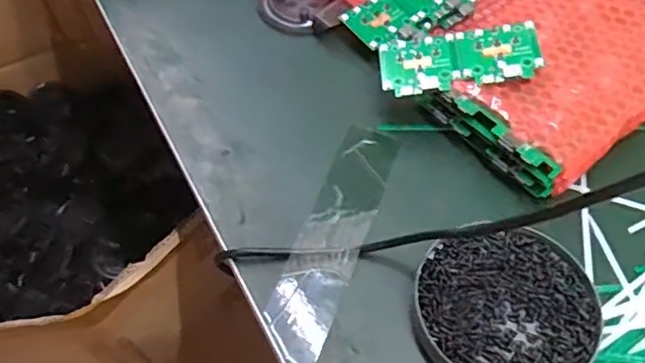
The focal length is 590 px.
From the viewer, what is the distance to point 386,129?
0.473 meters

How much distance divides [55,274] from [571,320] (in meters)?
0.781

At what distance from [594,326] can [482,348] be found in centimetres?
7.0

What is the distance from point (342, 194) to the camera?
0.441 m

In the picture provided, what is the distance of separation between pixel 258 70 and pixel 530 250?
0.879 ft

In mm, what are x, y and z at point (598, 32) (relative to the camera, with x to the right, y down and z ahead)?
(218, -118, 478)

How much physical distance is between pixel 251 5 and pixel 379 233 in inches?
10.26

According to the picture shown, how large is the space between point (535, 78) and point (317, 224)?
0.643 ft

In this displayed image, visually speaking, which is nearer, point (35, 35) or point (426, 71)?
point (426, 71)

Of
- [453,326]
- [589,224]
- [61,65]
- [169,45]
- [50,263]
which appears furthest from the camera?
[61,65]

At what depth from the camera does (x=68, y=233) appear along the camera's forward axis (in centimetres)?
92.8

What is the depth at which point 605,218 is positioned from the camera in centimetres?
43.1

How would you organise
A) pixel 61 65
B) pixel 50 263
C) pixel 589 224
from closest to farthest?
1. pixel 589 224
2. pixel 50 263
3. pixel 61 65

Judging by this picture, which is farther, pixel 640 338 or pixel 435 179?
pixel 435 179

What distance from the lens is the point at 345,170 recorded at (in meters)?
0.453

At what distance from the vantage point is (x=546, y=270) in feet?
1.277

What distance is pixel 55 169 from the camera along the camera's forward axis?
97.1 cm

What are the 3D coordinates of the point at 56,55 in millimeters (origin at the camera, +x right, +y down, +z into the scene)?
(-459, -217, 999)

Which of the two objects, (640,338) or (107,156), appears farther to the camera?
(107,156)

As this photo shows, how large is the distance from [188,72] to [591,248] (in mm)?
342

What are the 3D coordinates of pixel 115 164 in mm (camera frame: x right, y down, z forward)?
(-339, -28, 949)

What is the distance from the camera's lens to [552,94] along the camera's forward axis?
44.1 centimetres

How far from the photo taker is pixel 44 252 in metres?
0.913
